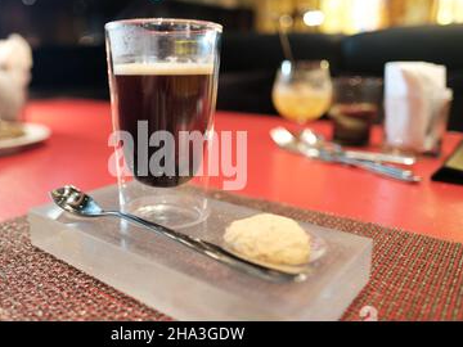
Which object is longer along its longest side, the round cookie near column 269, row 239 or the tall glass mug near column 162, row 116?
[1] the round cookie [2] the tall glass mug
2
I need the width of the tall glass mug near column 162, row 116.
[1] 5.9 cm [2] 13.3 cm [3] 8.9 cm [4] 3.9 cm
1
Okay, the round cookie near column 269, row 239 versus the tall glass mug near column 162, row 116: which one's closer to the camera?
[1] the tall glass mug [2] the round cookie
2
